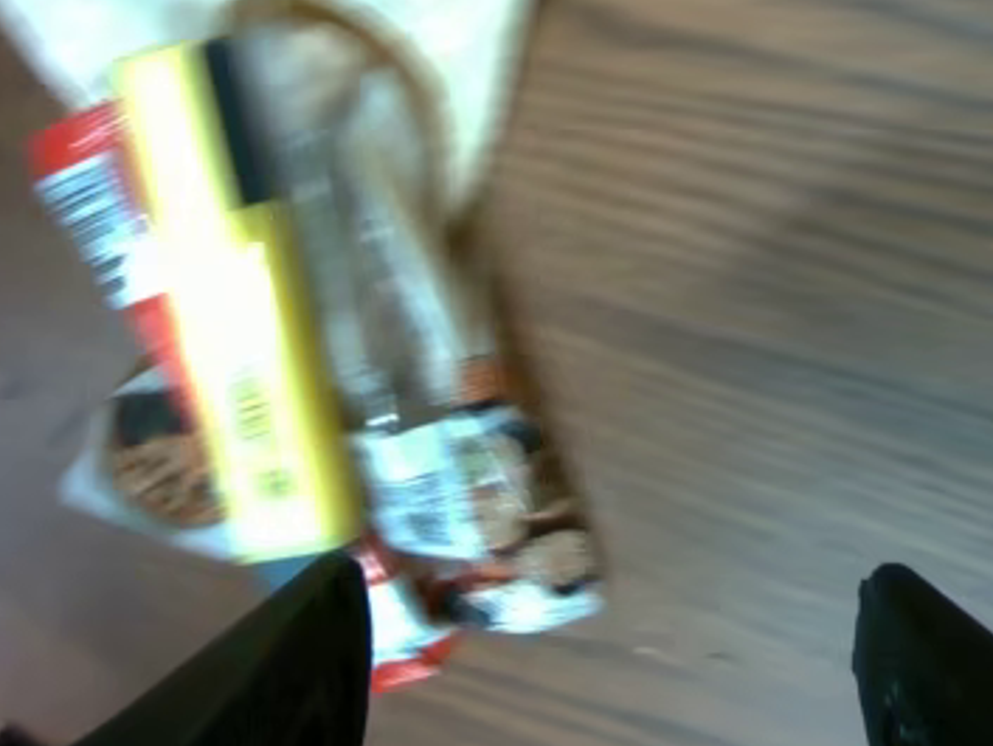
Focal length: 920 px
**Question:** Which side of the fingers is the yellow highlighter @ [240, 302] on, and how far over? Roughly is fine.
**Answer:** 3 inches left, more or less.

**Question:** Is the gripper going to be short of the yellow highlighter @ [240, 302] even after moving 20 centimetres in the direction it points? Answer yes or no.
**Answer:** no

